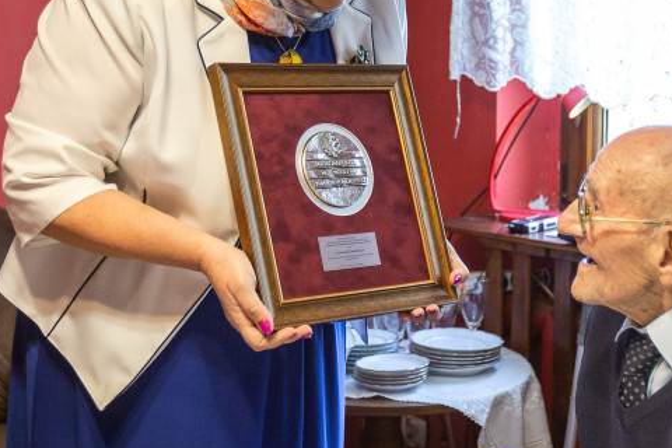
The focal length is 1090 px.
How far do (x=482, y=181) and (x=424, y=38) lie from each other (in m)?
0.54

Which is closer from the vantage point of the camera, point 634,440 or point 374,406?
point 634,440

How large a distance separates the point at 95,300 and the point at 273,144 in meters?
0.31

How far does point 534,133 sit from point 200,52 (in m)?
2.11

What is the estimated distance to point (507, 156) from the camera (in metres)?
3.34

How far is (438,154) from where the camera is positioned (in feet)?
11.6

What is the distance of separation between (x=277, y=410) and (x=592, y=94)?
63.1 inches

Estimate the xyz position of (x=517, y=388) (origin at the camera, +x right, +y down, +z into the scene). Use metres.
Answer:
(0.44, 0.40, 2.63)

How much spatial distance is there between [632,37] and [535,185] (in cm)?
84

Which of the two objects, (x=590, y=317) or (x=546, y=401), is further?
(x=546, y=401)

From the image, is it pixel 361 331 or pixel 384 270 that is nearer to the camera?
pixel 384 270

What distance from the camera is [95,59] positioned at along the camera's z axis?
137cm

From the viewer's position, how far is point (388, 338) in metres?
2.82

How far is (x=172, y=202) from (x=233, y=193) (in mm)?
136

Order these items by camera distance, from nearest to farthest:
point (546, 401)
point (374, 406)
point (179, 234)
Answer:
point (179, 234) < point (374, 406) < point (546, 401)

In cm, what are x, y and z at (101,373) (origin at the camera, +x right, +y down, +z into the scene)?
(-30, 19, 141)

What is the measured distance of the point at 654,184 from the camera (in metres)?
1.32

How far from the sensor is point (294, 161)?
1.38 metres

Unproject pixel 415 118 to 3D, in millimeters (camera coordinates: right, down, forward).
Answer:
(108, -143, 1478)

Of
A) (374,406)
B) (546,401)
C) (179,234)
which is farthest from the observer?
(546,401)

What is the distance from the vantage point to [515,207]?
3387 mm

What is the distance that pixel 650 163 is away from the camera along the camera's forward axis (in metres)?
1.33

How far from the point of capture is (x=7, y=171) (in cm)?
139
